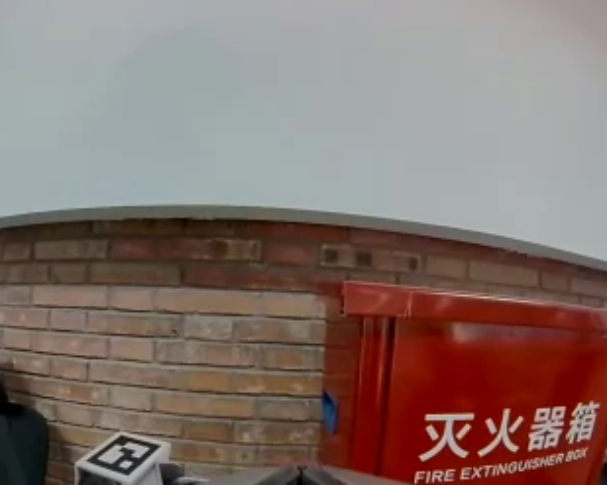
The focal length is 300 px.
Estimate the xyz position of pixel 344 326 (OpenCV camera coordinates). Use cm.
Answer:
(3.8, 7.6, 26.1)

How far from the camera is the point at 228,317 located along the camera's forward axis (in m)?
0.618

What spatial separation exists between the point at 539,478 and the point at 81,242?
92.8cm

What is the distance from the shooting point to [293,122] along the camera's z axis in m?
0.560

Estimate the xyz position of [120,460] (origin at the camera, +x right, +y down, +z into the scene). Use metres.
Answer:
(-0.156, 0.172, 0.181)

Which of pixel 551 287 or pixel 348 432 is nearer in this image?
pixel 348 432

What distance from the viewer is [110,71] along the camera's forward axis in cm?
57.7

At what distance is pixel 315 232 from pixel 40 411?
2.757 ft

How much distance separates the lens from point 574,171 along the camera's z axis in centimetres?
59.0

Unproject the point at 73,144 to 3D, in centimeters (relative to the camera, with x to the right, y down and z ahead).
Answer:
(-47.0, -22.5, 54.2)

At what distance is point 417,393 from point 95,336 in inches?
27.71

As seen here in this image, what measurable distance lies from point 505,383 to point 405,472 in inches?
4.62

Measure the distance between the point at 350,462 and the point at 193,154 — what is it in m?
0.541

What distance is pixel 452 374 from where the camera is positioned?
20.8 cm

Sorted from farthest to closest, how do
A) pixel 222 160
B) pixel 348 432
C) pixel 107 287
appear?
pixel 107 287
pixel 222 160
pixel 348 432

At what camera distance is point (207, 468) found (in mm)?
540

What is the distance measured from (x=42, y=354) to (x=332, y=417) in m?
0.764

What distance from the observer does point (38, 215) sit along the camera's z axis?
0.526 m

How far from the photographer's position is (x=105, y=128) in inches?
21.61

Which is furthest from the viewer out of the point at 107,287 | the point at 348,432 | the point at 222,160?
the point at 107,287

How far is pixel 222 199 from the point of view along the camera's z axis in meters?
0.524

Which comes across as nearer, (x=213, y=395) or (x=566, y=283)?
(x=213, y=395)
